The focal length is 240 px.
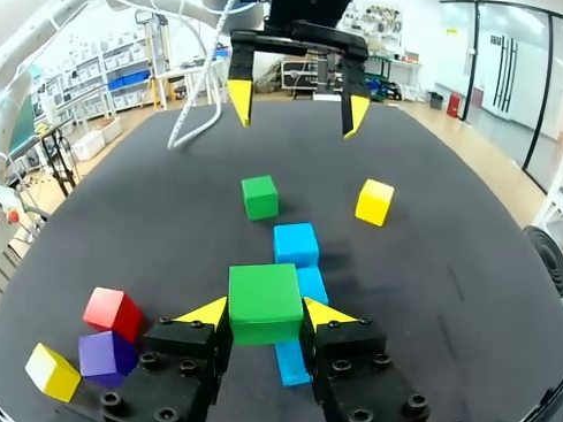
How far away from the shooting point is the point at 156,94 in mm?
3381

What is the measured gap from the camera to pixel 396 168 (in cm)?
31.6

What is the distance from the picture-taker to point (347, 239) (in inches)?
8.55

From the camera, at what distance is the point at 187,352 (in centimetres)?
6.2

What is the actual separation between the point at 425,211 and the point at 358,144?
6.78 inches

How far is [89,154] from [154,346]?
3.09 m

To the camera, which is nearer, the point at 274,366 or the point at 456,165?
the point at 274,366

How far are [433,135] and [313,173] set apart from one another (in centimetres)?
33.5

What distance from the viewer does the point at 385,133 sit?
413 mm

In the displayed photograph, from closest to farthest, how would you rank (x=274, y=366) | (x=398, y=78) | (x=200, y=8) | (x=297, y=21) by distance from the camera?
(x=274, y=366)
(x=297, y=21)
(x=200, y=8)
(x=398, y=78)

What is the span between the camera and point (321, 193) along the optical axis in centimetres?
27.0

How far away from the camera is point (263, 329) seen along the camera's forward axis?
0.294 ft

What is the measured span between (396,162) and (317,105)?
0.28m

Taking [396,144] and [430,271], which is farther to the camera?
[396,144]

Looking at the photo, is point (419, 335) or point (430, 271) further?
point (430, 271)

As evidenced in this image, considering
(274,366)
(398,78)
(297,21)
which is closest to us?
(274,366)

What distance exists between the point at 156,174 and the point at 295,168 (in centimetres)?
19.5

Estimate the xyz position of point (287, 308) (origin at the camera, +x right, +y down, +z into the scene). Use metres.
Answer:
(0.002, 0.038, 0.090)

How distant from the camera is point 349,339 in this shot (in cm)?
6.4

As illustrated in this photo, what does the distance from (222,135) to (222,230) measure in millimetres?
236

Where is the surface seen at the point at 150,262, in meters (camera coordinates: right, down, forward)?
(-0.118, 0.047, 0.193)

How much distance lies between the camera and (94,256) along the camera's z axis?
193 millimetres

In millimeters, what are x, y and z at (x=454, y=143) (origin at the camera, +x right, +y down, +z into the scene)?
(2152, -842, 2383)
